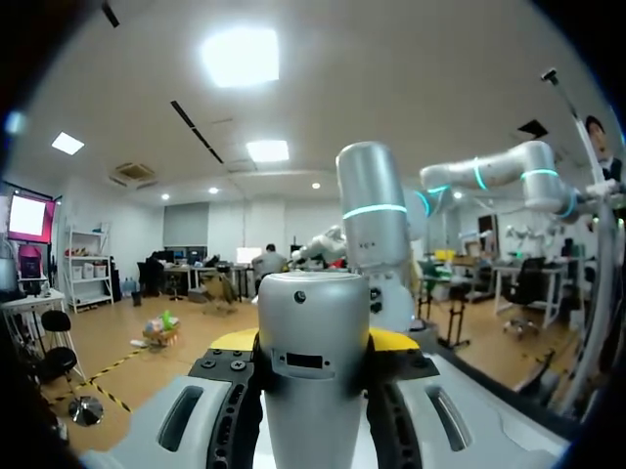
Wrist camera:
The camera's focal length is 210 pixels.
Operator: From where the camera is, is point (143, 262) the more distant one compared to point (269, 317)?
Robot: Yes
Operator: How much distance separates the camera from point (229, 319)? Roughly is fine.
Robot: Around 3.0 metres.
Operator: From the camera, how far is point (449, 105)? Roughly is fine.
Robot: Depth: 1.6 metres.
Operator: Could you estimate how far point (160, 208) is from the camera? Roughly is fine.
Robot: 4.5 metres from the camera.
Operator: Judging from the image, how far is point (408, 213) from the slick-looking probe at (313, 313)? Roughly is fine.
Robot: About 0.3 metres apart.
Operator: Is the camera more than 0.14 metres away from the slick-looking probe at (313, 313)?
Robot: No
